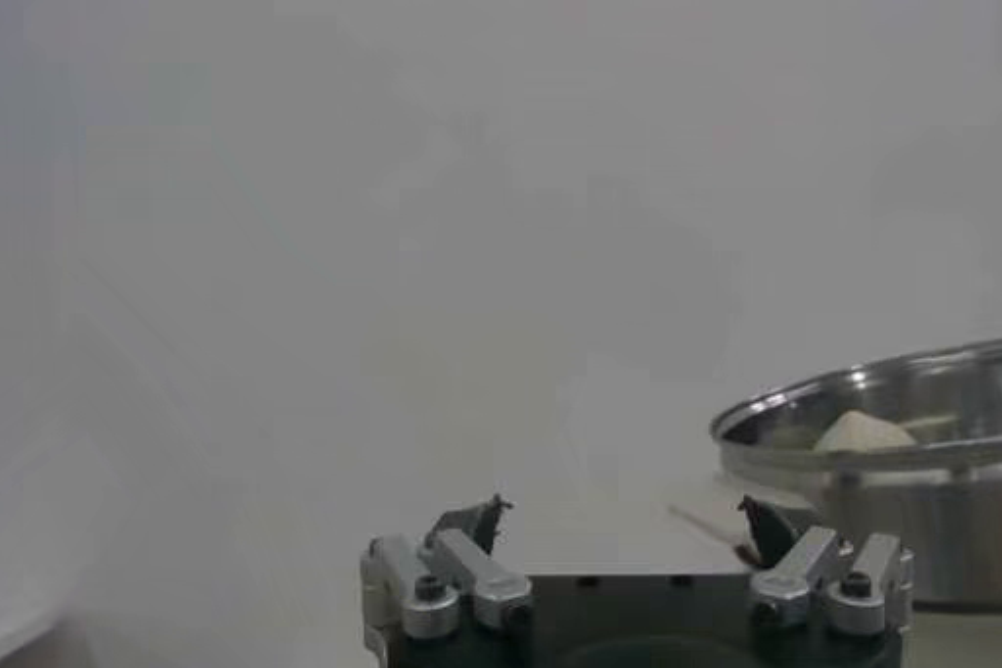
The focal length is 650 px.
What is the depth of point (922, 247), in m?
0.718
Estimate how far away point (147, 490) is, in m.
0.650
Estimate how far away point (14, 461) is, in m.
0.632
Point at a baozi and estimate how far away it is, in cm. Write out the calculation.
Pixel: (864, 429)
Endpoints: (826, 430), (907, 430)
Span in the image = 907 - 826 = 81 px
Real span ≈ 5.2 cm
Depth = focal length * real span / span in the image = 650 * 5.2 / 81 = 41.7 cm
